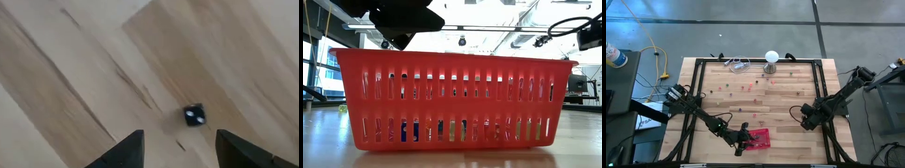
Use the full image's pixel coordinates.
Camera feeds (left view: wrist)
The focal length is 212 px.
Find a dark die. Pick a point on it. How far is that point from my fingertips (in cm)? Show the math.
Where the fingertips would meet: pixel (184, 136), depth ≈ 10.9 cm
Dark die: pixel (193, 116), depth ≈ 14.8 cm
Ahead = object depth − fingertip depth = 14.8 − 10.9 = 3.9 cm
Right of the fingertips ≈ 1.1 cm
Down from the fingertips ≈ -0.8 cm
Straight-line distance = √(ahead² + right² + down²) = √(3.9² + 1.1² + (-0.8)²) = 4.1 cm
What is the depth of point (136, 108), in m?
0.16
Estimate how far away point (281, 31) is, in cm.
14.7
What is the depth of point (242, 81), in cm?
15.3
